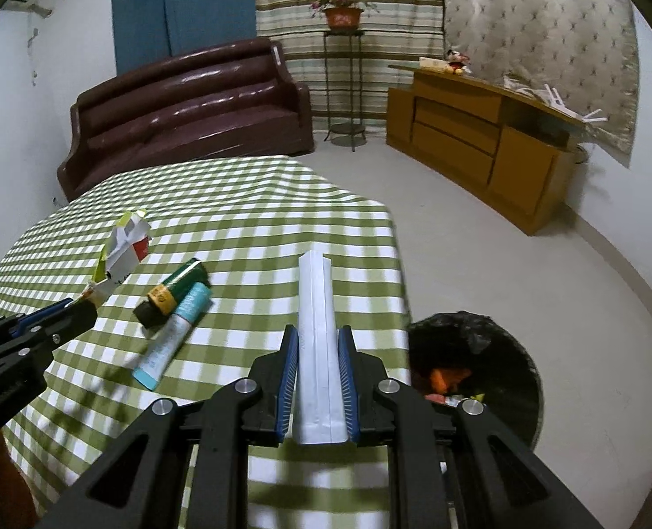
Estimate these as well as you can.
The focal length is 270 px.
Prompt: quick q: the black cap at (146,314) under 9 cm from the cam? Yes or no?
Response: No

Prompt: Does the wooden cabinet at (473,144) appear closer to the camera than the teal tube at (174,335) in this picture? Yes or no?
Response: No

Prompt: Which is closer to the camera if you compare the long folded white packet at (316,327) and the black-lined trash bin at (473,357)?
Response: In the comparison between the long folded white packet at (316,327) and the black-lined trash bin at (473,357), the closer to the camera is the long folded white packet.

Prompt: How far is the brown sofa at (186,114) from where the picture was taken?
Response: Looking through the camera, the brown sofa at (186,114) is about 162.9 cm away.

